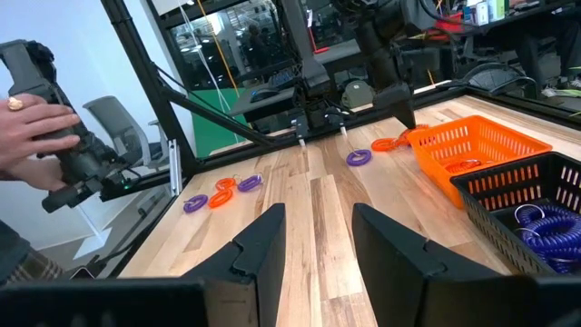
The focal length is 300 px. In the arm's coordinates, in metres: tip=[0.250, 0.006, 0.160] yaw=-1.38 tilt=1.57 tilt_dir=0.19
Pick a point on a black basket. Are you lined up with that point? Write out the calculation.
Black basket: pixel (537, 180)
Going straight down, the gripper lands: below the image
Offset right in the image ≈ 0.216 m
Offset up in the image ≈ 0.190 m
Image right, in the arm's axes = (cos(yaw), sin(yaw)) = (cos(-1.38), sin(-1.38)) = (0.190, -0.982)
Image up, in the arm's axes = (-sin(yaw), cos(yaw)) = (0.982, 0.190)
Move = offset right × image right + offset up × image up = 0.216 × (0.190, -0.982) + 0.190 × (0.982, 0.190) = (0.228, -0.176) m
Goal = tip + move = (0.250, 0.006) + (0.228, -0.176) = (0.478, -0.170) m
Distance to move = √(0.228² + (-0.176)²) = 0.288 m
Lined up (within 0.02 m)? 0.288 ≥ 0.02, so no
